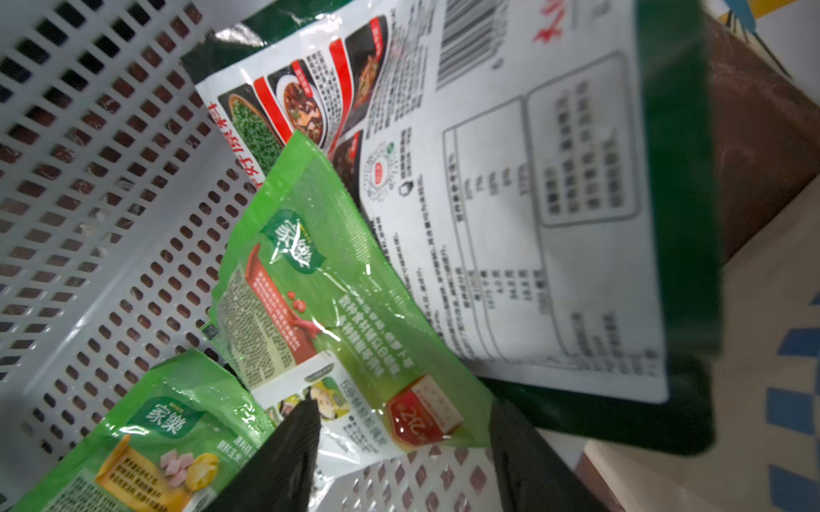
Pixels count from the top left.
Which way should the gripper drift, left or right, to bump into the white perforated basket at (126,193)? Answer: left
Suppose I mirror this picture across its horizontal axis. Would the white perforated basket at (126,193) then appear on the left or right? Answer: left
